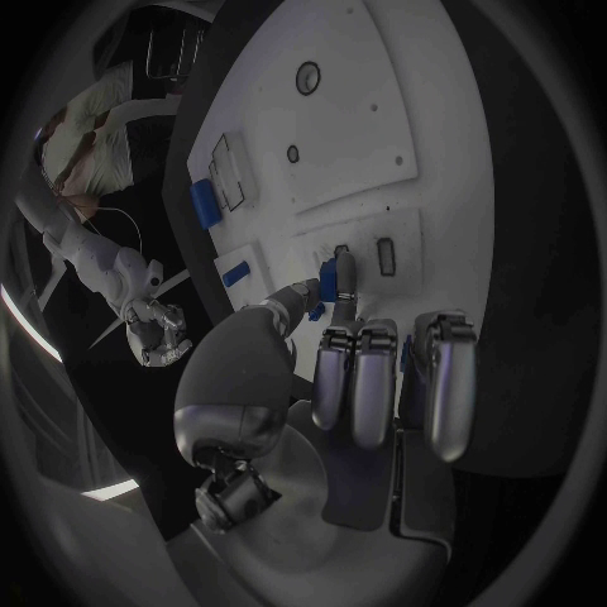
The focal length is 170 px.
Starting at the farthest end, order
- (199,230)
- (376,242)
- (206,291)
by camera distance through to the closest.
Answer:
(206,291) → (199,230) → (376,242)

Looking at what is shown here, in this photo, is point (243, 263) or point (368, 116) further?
point (243, 263)

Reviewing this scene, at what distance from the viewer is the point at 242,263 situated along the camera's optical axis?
0.752ft

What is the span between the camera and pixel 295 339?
27.2cm

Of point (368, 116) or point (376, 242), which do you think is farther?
point (376, 242)

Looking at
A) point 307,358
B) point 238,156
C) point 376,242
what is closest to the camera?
point 376,242

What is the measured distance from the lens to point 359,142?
0.292 ft

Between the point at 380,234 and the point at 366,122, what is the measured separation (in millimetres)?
62

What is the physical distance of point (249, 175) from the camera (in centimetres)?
16.4

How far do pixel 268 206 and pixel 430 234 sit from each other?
15.7cm

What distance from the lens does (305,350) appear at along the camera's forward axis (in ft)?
0.89

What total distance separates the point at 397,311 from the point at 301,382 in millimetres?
264

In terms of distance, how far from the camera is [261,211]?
0.19 meters

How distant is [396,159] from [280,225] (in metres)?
0.13

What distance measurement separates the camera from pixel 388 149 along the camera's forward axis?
0.08m

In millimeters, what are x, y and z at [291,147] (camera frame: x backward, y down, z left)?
(-119, -102, 12)

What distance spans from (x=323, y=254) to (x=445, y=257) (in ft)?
0.33

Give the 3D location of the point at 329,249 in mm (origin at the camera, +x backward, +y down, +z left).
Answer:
(-146, -38, -20)

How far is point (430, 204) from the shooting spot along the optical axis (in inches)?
3.40

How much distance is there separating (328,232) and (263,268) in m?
0.12

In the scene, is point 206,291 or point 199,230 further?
point 206,291

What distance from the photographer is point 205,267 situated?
0.42 meters

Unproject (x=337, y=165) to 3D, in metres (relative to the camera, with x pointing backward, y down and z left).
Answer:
(-0.106, -0.078, -0.021)
